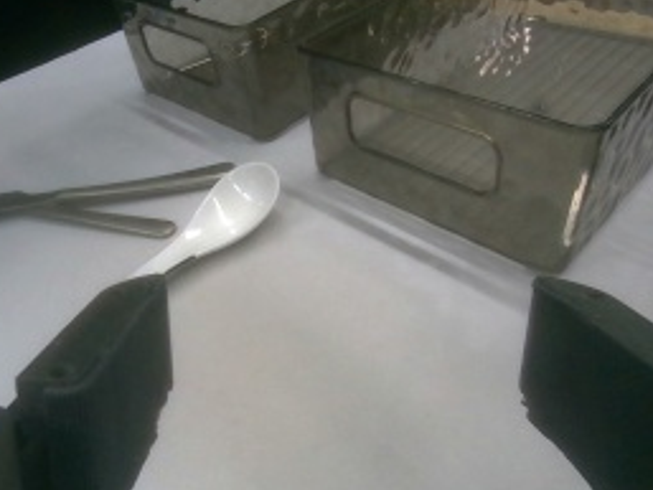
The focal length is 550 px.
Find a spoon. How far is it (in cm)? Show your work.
Location: (235, 206)
Opposite edges: (173, 268), (273, 168)
Span in pixels = √((273 - 173)² + (268 - 168)²) = 141 px
Actual span ≈ 7.6 cm
Distance from the camera = focal length · actual span / span in pixels = 550 · 7.6 / 141 = 29.6 cm
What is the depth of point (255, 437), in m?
0.21
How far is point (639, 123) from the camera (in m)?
0.23
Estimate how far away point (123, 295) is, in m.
0.09
